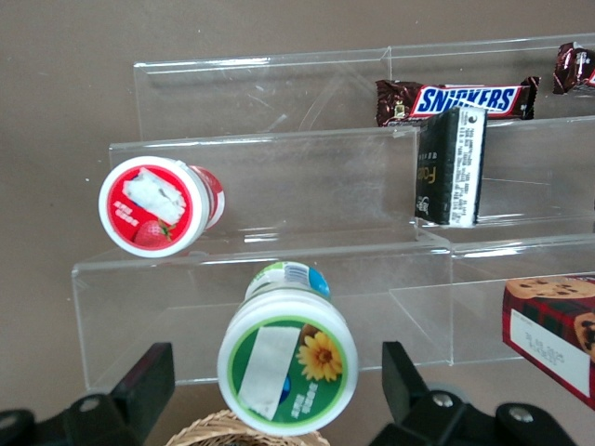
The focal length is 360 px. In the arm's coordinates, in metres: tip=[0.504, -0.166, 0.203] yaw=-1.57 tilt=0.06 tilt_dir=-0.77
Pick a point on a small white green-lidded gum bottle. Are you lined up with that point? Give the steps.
Small white green-lidded gum bottle: at (287, 371)
Where the gripper would land: (279, 346)
Offset right in the image ≈ 0.004 m
Offset up in the image ≈ 0.000 m
Image right, in the arm's axes = (cos(yaw), sin(yaw)) = (cos(-1.57), sin(-1.57)) = (0.001, -1.000)
Image up, in the arm's axes = (-sin(yaw), cos(yaw)) = (1.000, 0.001)
Move = offset right * image right + offset up * image up = 0.004 * (0.001, -1.000) + 0.000 * (1.000, 0.001) = (0.000, -0.004) m
Target = tip + move = (0.504, -0.166) + (0.000, -0.004) = (0.504, -0.170) m
Distance to move = sqrt(0.000^2 + (-0.004)^2) = 0.004 m
Lined up (within 0.02 m)? 0.004 < 0.02, so yes
